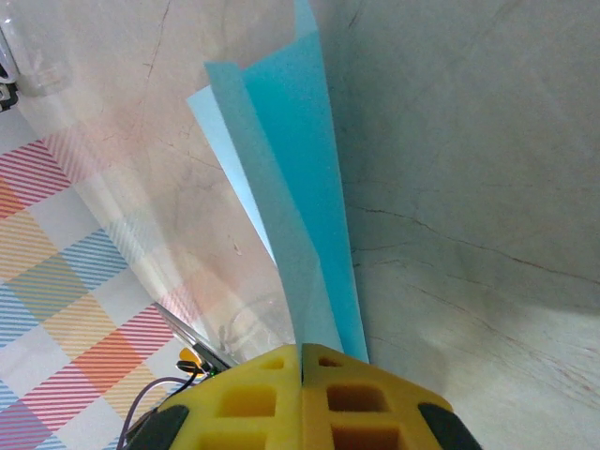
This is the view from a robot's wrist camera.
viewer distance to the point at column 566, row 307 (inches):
3
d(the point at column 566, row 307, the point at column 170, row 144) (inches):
7
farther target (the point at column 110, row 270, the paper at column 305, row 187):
point at column 110, row 270
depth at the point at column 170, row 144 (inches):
7
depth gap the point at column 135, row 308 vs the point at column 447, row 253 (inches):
24
